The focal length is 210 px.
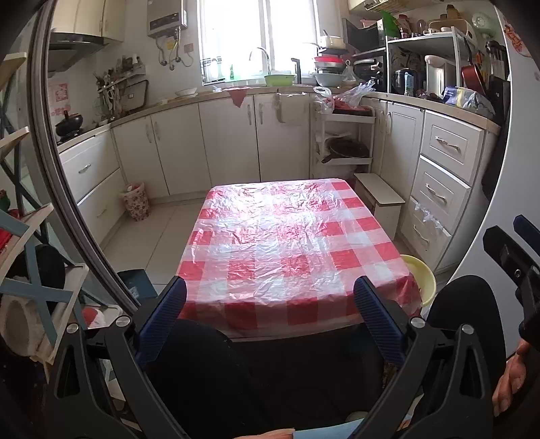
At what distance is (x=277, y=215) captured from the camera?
571 millimetres

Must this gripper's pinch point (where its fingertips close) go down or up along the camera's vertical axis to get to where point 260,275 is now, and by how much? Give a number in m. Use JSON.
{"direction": "down", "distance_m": 0.075}

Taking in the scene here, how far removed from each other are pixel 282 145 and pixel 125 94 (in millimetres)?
1544

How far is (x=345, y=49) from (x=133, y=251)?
218.4 cm

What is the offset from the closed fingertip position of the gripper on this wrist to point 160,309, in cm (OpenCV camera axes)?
(-5.0, 0.7, -5.0)

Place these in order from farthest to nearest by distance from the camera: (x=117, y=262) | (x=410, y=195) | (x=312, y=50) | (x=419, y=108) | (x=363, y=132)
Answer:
(x=312, y=50) → (x=363, y=132) → (x=117, y=262) → (x=410, y=195) → (x=419, y=108)

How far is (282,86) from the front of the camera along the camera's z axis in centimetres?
113.7

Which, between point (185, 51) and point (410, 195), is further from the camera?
point (185, 51)

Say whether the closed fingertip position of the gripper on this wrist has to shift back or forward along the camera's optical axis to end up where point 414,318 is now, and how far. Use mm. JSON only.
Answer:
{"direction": "back", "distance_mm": 66}

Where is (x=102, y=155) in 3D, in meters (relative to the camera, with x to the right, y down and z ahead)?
(-1.187, -0.457, 1.075)

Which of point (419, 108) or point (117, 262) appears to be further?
point (117, 262)

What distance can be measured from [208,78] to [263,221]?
1716 mm

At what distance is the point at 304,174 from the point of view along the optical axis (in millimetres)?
1497

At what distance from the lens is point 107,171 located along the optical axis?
3.789ft

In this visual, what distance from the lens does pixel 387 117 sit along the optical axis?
3.080ft

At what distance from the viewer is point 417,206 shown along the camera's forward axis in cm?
81.0

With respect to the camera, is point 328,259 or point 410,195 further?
point 410,195

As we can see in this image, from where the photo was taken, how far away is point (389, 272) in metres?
0.361

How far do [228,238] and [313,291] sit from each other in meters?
0.246

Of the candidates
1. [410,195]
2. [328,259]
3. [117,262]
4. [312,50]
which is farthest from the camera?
[312,50]

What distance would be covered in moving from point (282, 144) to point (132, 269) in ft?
4.000

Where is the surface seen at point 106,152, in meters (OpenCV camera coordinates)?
(-1.195, -0.490, 1.128)

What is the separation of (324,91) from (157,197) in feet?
4.794

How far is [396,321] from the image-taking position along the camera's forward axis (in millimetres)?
67

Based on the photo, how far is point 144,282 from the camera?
0.889m

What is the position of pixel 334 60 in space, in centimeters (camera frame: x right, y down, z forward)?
(50.7, -121.3, 119.2)

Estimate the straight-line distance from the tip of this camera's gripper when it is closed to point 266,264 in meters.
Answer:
0.299
